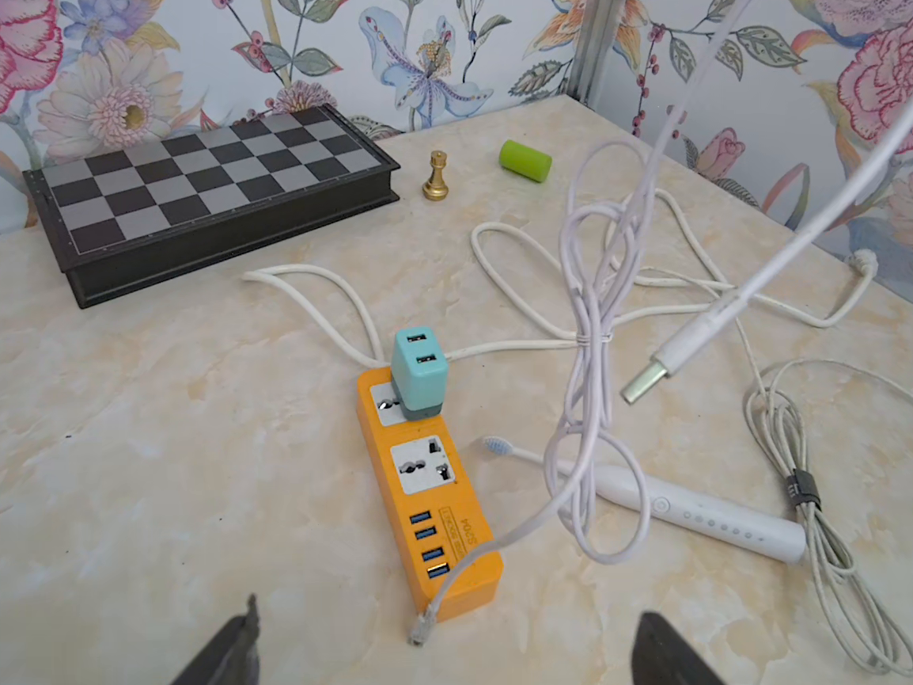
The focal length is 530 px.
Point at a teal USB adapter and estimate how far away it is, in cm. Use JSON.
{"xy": [418, 371], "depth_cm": 32.9}
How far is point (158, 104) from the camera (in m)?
0.532
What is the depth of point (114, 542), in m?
0.317
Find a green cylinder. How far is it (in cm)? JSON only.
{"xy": [524, 161], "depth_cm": 63.1}
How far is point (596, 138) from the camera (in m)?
0.733
